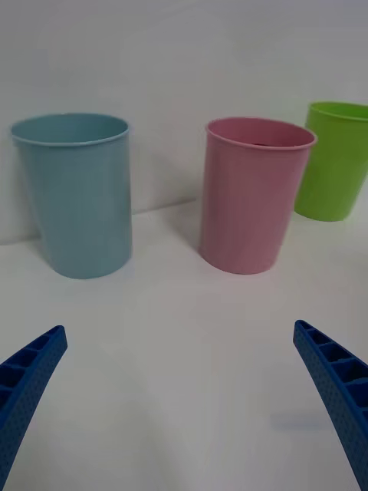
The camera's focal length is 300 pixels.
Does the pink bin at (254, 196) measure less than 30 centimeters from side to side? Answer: yes
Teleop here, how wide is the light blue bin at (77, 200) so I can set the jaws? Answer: 15.0 centimeters
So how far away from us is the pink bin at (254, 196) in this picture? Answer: 42.5 centimeters
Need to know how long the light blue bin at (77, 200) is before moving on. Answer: 26.4 centimeters
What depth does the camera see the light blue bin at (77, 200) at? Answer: 40.9 centimeters
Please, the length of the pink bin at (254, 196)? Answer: 26.8 centimeters
